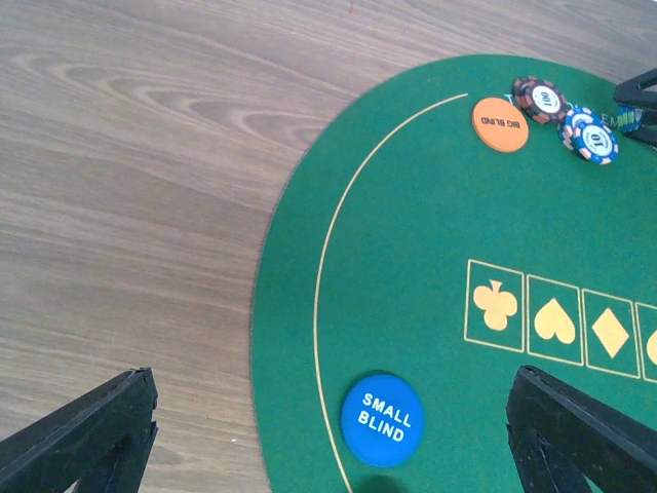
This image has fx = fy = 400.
A cursor meant for the blue chip @ 382,416 was placed on the orange disc @ 498,122 by mistake. Which direction, as seen in this photo, corrects it: left or right? -> left
If this photo were flipped horizontally, which side of the orange disc @ 498,122 would the blue chip @ 382,416 appear on, left or right? -> right
If a printer prints this photo starting from its bottom edge, which of the blue chip @ 382,416 or the orange disc @ 498,122 gets printed first? -> the blue chip
